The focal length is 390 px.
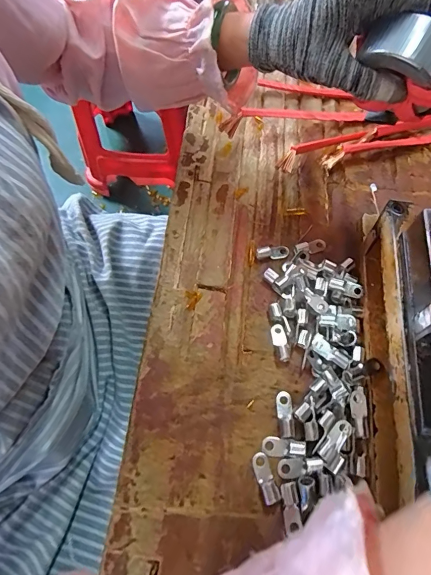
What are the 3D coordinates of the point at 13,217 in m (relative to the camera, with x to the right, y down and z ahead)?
(-0.108, -0.040, 0.224)

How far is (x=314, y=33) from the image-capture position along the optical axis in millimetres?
234

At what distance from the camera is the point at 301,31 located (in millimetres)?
238

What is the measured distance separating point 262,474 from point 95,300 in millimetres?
264

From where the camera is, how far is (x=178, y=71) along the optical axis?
0.308m

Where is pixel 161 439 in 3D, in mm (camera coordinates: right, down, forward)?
(-37, 108, 316)

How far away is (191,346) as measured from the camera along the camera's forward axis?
33.9 centimetres

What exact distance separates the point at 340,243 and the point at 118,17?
0.891 ft

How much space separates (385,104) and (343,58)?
48 mm

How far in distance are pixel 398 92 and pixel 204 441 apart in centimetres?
28.5

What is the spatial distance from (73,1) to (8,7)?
0.273 feet

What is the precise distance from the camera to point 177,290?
1.177 ft

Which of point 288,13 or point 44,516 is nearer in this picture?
point 288,13

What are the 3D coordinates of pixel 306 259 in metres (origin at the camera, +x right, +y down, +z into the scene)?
(0.086, -0.027, 0.363)

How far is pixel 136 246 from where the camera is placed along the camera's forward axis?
0.476m

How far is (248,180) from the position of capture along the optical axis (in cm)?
40.8

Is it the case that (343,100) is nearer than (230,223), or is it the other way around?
(230,223)

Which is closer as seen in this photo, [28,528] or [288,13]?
[288,13]

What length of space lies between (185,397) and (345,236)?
0.204 m

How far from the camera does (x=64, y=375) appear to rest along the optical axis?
1.278ft

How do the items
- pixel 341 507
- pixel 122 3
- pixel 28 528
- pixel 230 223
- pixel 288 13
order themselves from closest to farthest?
pixel 341 507
pixel 288 13
pixel 122 3
pixel 230 223
pixel 28 528

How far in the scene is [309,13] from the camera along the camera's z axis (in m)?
0.231

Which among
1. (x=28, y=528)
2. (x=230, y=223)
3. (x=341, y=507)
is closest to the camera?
(x=341, y=507)
